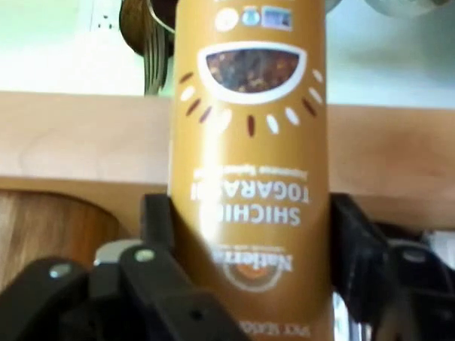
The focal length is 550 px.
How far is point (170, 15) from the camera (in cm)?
47.2
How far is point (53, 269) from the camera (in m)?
0.116
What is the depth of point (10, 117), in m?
0.246
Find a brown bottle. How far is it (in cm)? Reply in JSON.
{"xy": [250, 138], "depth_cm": 14.7}
